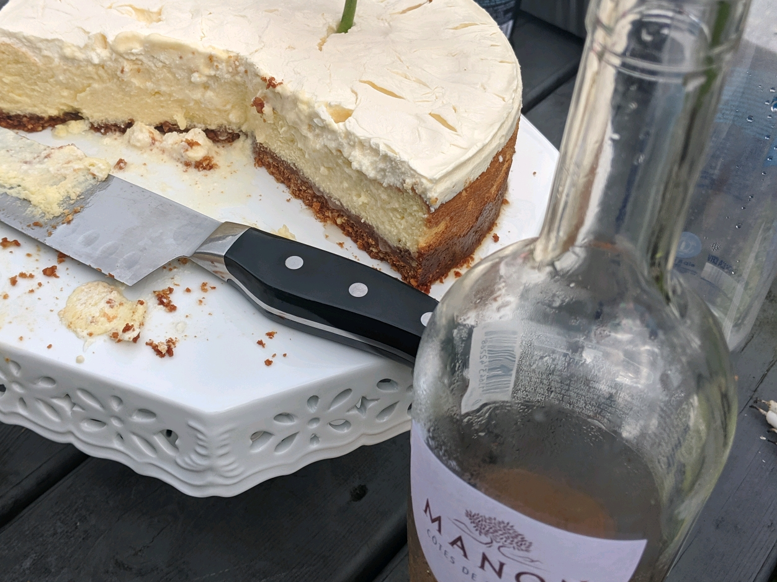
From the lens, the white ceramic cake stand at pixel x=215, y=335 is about 53 centimeters away.
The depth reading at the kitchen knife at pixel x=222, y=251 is 54 centimeters.
